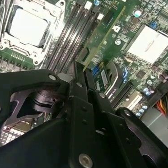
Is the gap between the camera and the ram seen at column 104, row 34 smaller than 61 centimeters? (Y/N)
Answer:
Y
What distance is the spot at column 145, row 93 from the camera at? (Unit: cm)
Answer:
30.2 centimeters
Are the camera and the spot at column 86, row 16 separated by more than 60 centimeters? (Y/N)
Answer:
N
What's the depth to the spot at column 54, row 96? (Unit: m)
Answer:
0.113 meters
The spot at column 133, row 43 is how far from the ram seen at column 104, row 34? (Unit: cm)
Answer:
4.1 centimeters
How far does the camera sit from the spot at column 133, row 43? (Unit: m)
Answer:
0.250 meters
